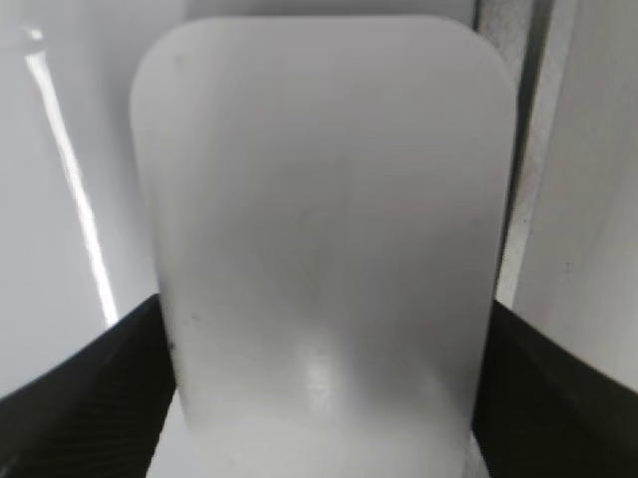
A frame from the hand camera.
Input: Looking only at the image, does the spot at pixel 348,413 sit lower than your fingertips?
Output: yes
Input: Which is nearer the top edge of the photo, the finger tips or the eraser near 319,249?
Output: the eraser near 319,249
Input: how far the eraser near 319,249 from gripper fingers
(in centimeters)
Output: 3.5 cm
